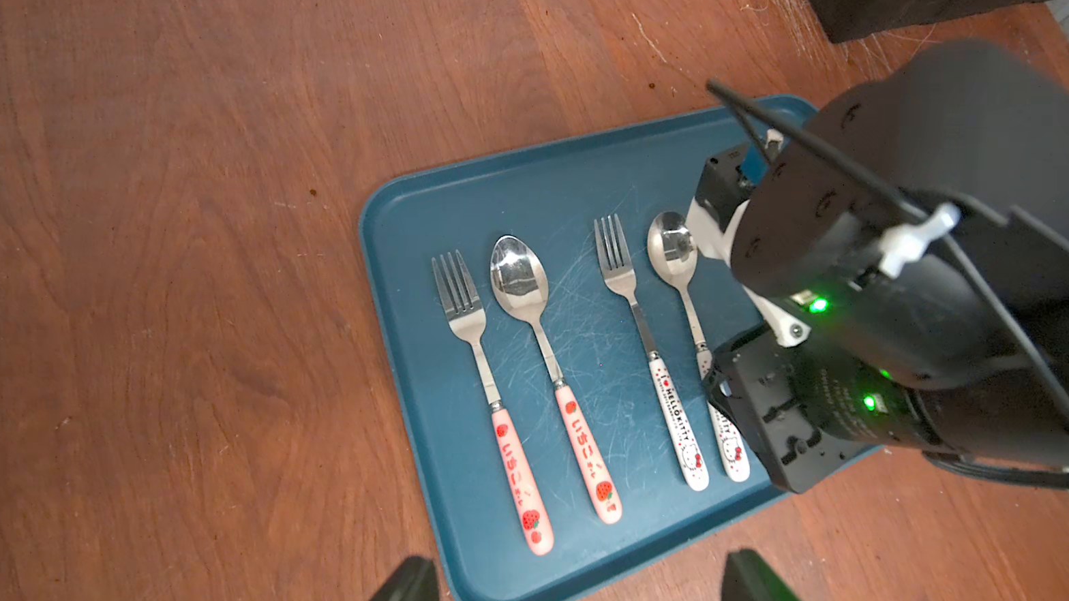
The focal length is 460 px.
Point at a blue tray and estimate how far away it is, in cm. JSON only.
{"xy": [537, 194], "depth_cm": 33.5}
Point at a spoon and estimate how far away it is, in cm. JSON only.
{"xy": [519, 282], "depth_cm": 29.7}
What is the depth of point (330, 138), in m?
0.322
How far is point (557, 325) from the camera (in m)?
0.312
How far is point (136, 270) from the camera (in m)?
0.279
